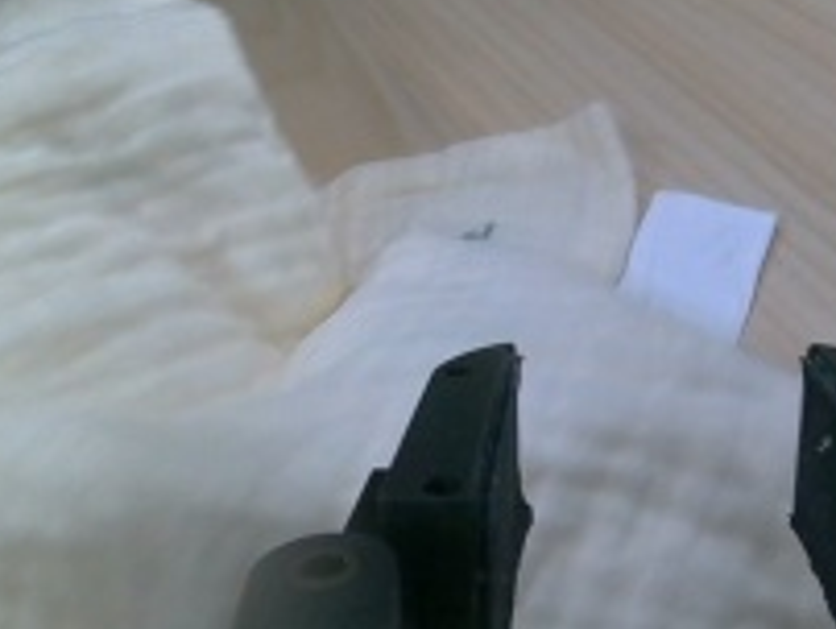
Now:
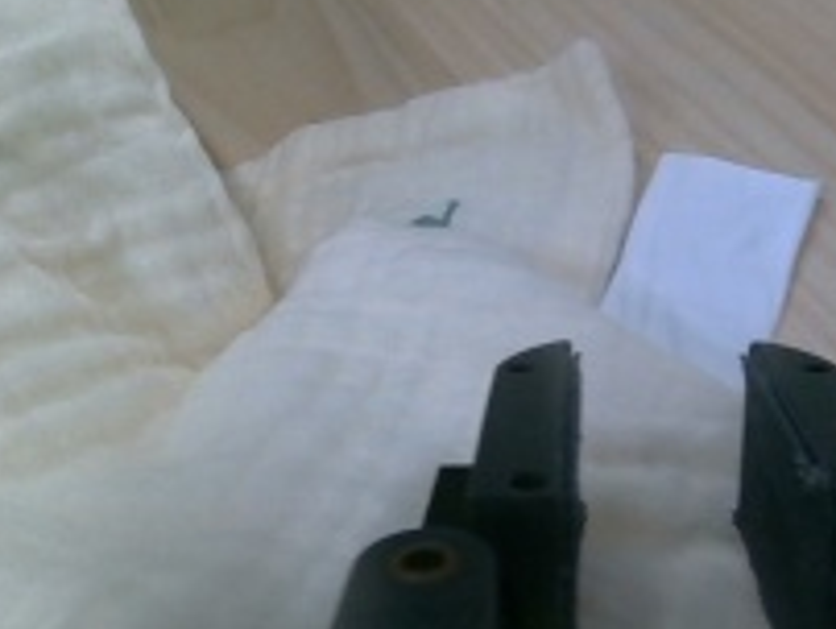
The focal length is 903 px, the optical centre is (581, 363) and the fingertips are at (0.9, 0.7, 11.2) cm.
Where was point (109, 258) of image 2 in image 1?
[217, 254]
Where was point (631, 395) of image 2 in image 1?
[655, 385]
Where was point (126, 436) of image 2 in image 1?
[240, 389]
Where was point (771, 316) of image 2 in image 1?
[742, 316]
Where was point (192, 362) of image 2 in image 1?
[279, 340]
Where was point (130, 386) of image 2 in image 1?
[240, 352]
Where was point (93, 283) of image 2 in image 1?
[205, 273]
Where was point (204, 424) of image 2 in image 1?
[301, 382]
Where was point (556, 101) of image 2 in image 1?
[572, 149]
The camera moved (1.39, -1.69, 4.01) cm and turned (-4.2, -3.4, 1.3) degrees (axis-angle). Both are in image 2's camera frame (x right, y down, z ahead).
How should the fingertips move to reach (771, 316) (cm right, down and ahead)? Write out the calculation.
Same point in image 1: (742, 316)
Lens distortion: small
Without the rotation = (742, 316) rotated by (4.2, 3.4, -1.3) degrees = (797, 244)
Shift in y = 244 - 316 = -72 px
Pixels from centre = 244 - 363 = -119 px
Depth = (focal length * move down - pixels from centre * move ahead) / shift = (903 * (-1.69) - (-119) * 4.01) / (-72) = (-1526.07 - (-477.19)) / (-72) = -1048.88 / (-72) = 14.6 cm
Right of the camera = (x - centre x) * depth / focal length = (771 - 581) * 14.6 / 903 = 3.1 cm
Down from the camera = (y - centre y) * depth / focal length = (316 - 363) * 14.6 / 903 = -0.8 cm
Offset = (right, down, depth) - fingertips = (3.1, -0.8, 14.6) - (0.9, 0.7, 11.2) = (2.2, -1.5, 3.4) cm
Would closing now pinch that exact spot? no
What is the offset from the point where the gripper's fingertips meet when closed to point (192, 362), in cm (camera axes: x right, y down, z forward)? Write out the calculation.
Same point in image 1: (279, 340)
Lens distortion: small
Without the rotation = (279, 340) rotated by (4.2, 3.4, -1.3) degrees = (335, 281)
Shift in x = 335 - 192 = 143 px
Pixels from centre = 335 - 581 = -246 px
Depth = (focal length * move right - pixels from centre * move ahead) / shift = (903 * 1.39 - (-246) * 4.01) / 143 = (1255.17 - (-986.46)) / 143 = 2241.63 / 143 = 15.7 cm
Right of the camera = (x - centre x) * depth / focal length = (192 - 581) * 15.7 / 903 = -6.8 cm
Down from the camera = (y - centre y) * depth / focal length = (362 - 363) * 15.7 / 903 = 0.0 cm
Offset = (right, down, depth) - fingertips = (-6.8, 0.0, 15.7) - (0.9, 0.7, 11.2) = (-7.7, -0.7, 4.5) cm
Would closing now pinch that exact spot? no
